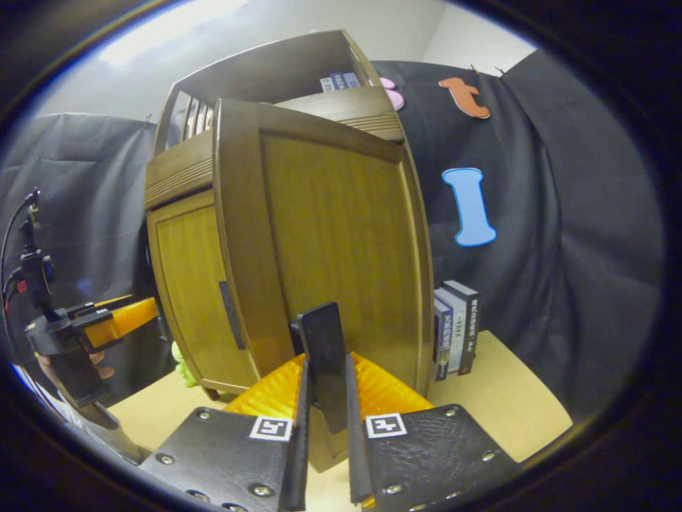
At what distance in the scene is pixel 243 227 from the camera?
135 mm

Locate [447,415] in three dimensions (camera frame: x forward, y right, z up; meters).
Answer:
(0.058, 0.042, -0.067)

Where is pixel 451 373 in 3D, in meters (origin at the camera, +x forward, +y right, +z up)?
(0.501, 0.315, -0.365)

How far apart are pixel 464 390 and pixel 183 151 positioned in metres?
0.91

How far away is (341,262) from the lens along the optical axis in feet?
0.64

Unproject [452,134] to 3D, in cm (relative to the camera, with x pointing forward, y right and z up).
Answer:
(65.1, 41.9, 50.7)

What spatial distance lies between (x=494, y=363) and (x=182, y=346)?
84.6 centimetres

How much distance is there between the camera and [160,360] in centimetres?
70.6

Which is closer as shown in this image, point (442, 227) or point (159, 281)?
point (159, 281)

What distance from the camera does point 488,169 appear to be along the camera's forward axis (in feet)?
2.13

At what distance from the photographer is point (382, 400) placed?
82 mm

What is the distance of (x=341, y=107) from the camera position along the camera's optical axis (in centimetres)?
30.5

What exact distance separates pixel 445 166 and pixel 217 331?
33.65 inches

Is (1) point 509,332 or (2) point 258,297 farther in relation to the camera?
(1) point 509,332

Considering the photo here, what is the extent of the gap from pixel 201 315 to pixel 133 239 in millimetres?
594

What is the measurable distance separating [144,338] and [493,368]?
135.8 centimetres

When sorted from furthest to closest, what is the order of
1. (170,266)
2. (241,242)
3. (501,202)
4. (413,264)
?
(501,202) → (170,266) → (413,264) → (241,242)

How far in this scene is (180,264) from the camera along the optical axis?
1.227 ft

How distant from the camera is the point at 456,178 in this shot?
678 millimetres

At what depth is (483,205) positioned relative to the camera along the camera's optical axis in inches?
26.58

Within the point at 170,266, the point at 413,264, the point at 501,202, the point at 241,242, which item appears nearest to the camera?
the point at 241,242

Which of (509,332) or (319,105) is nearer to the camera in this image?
(319,105)

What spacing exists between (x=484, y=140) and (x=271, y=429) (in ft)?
3.27
